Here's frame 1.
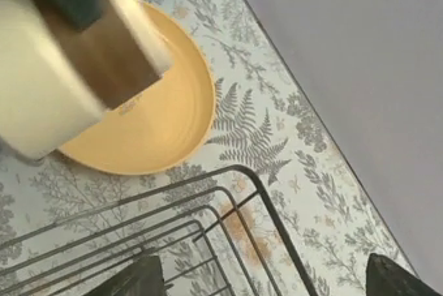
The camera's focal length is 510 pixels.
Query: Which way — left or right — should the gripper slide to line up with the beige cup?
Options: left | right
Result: left
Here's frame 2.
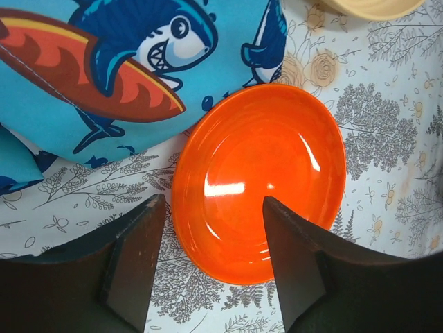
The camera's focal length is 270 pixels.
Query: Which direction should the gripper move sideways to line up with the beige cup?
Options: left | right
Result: right
